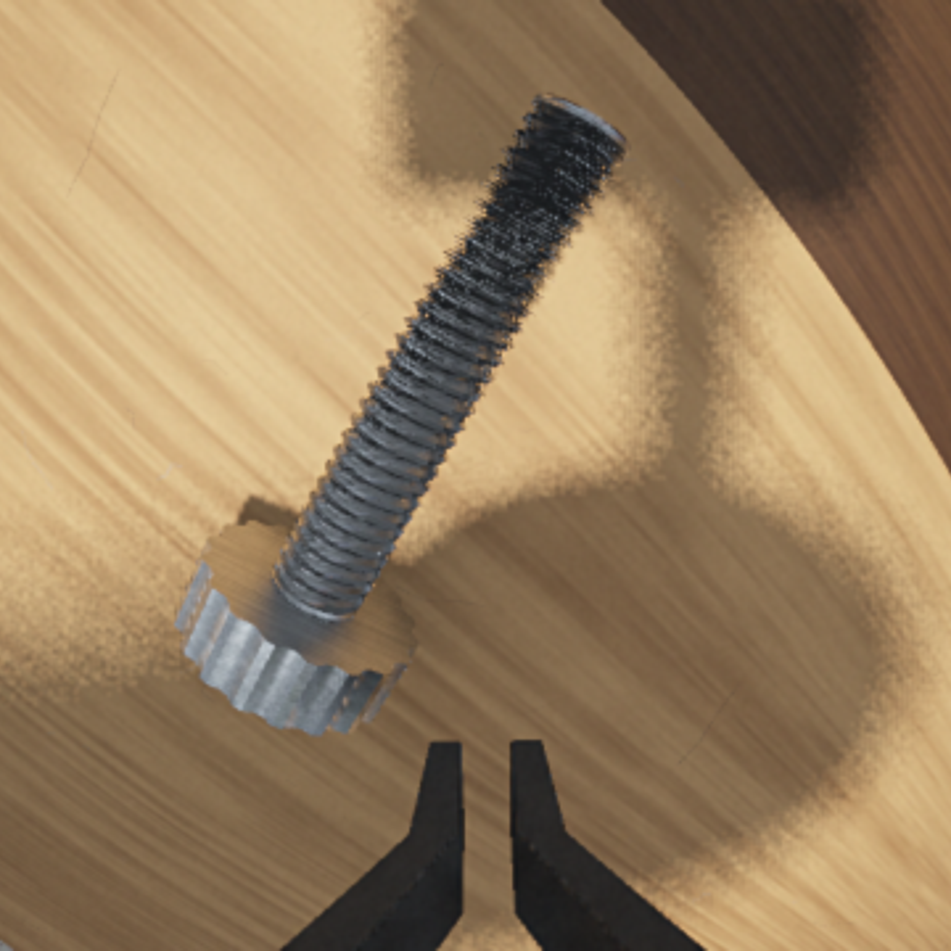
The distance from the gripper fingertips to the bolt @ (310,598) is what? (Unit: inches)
1.8 inches.
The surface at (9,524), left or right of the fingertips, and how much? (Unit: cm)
Left 9.5 centimeters.
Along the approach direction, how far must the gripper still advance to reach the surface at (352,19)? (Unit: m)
0.023 meters.
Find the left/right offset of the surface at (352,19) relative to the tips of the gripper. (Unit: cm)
Left 2.2 centimeters.
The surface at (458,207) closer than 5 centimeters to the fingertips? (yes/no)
No.
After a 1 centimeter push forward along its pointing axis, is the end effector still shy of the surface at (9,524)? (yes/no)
Yes.
